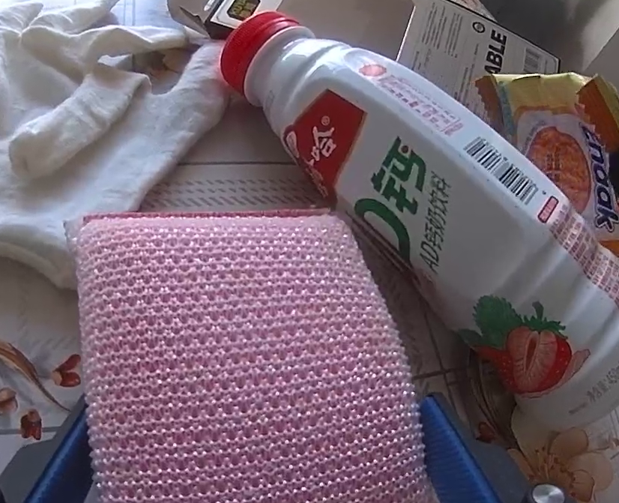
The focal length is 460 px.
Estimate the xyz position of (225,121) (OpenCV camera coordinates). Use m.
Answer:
(-0.036, -0.058, 0.194)

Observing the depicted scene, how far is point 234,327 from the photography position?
0.106 m

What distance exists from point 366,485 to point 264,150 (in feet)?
0.459

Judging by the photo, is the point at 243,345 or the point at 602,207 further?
the point at 602,207

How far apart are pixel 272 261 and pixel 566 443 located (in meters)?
0.151

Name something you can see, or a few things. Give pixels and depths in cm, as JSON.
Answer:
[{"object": "bottle", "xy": [452, 199], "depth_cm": 13.6}, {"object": "sponge", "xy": [248, 416], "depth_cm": 9.5}, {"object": "plain off-white glove", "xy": [46, 130], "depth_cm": 13.9}]

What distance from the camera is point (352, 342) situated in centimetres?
11.2

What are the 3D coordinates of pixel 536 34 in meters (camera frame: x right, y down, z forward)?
(0.640, -0.601, 1.067)

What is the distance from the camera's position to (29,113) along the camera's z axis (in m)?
0.163

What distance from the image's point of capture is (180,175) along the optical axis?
0.564ft

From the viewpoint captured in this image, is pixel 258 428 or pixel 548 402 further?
pixel 548 402

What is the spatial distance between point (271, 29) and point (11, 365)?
15.4 cm

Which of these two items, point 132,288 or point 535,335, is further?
point 535,335

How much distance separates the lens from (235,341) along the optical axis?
10.4 centimetres

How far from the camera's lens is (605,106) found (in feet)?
0.449

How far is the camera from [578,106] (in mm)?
146

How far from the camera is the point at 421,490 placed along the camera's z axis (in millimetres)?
98

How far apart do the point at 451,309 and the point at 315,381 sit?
65 millimetres
